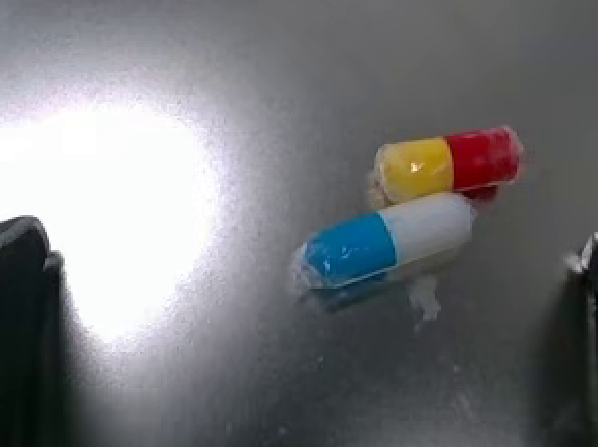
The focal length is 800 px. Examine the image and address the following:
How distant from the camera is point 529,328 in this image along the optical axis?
0.107 metres

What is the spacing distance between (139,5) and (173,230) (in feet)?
0.123

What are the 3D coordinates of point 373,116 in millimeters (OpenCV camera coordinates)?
(11, -16, 117)

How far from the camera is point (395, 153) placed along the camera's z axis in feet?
0.339

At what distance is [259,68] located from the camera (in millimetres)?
118

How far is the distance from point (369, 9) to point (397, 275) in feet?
0.142

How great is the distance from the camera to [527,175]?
0.115 meters

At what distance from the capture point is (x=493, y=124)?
118 mm

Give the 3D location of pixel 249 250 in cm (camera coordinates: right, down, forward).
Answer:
(-0.7, 0.4, 10.8)

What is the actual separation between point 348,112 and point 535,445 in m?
0.052

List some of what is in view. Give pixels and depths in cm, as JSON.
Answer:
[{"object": "red-yellow capsule", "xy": [446, 167], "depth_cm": 10.3}, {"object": "blue-white capsule", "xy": [383, 244], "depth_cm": 9.9}]

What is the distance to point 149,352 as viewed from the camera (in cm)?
10.1

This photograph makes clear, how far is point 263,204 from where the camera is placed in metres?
0.110

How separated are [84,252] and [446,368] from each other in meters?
0.050

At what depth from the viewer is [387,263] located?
0.099 meters
